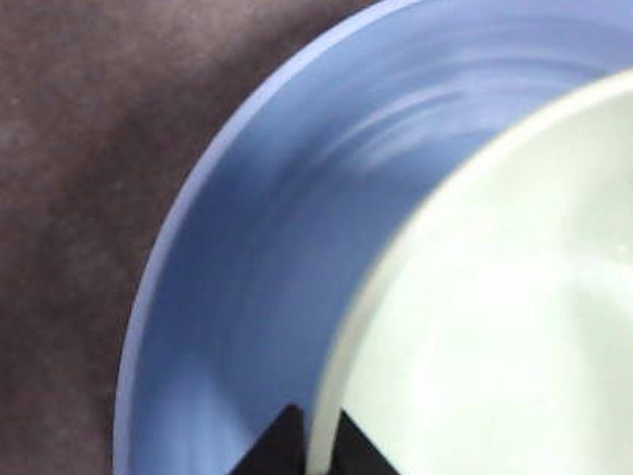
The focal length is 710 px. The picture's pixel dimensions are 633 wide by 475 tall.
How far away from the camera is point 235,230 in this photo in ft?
0.487

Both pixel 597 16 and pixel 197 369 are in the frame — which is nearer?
pixel 197 369

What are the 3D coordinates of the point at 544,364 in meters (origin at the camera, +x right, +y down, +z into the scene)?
(0.050, 0.028, 0.155)

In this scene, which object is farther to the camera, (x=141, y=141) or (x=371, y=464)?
(x=141, y=141)

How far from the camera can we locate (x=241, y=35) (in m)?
0.170

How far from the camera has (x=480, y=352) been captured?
15.1 cm

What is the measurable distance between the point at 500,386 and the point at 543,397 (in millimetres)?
10

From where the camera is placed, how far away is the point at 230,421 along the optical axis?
5.87 inches

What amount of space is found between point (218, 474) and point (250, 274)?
0.139 ft

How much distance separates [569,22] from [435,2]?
0.038 metres

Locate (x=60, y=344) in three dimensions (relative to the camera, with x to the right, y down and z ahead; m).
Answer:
(-0.055, 0.023, 0.152)

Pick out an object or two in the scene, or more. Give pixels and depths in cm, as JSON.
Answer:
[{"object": "plate", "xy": [258, 272], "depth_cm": 15.5}, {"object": "bowl", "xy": [569, 366], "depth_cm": 15.6}]

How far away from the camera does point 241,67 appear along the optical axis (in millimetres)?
169

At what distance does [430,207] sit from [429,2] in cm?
7.1

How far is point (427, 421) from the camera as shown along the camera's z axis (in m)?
0.146

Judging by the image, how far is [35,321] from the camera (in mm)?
152

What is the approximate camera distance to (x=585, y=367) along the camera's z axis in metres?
0.156
